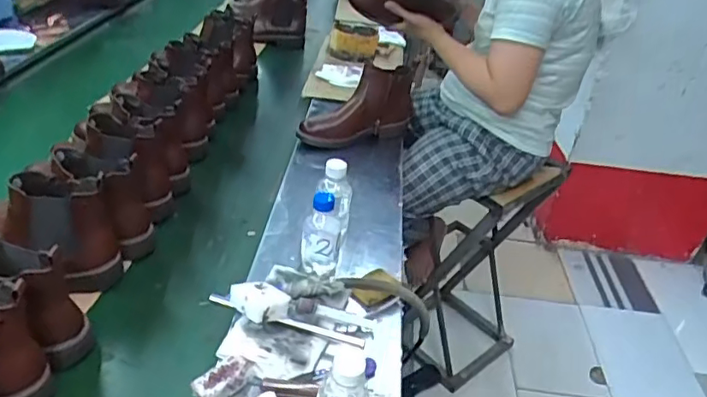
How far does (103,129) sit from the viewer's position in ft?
3.004

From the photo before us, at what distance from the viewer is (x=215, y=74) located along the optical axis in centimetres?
131.0

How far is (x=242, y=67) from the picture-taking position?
4.768 ft

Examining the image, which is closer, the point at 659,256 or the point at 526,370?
the point at 526,370

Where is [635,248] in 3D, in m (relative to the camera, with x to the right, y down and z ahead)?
(1.230, 0.218, 2.412)

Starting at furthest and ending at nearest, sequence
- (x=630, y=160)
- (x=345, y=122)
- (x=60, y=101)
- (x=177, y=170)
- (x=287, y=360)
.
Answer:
(x=630, y=160) → (x=60, y=101) → (x=345, y=122) → (x=177, y=170) → (x=287, y=360)

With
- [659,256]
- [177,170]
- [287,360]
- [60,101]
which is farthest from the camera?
[659,256]

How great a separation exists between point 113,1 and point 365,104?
1344mm

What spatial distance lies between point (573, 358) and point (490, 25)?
119.3cm

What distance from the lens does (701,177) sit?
2268 millimetres

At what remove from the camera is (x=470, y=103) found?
4.039ft

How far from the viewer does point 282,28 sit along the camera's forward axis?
1961 mm

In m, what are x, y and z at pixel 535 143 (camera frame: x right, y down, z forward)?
(0.415, -0.126, 1.262)

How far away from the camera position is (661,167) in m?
2.252

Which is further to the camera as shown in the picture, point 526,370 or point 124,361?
point 526,370

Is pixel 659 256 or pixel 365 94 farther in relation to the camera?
pixel 659 256

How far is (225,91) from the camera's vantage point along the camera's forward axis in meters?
1.369

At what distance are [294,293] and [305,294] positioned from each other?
0.017 m

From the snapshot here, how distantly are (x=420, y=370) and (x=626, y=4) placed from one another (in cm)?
131.7

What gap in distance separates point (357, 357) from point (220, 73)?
2.858ft

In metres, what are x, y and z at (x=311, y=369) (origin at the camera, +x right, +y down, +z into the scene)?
(-0.051, 0.210, 0.678)

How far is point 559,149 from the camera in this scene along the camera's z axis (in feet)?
6.710

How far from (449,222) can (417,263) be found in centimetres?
31.6
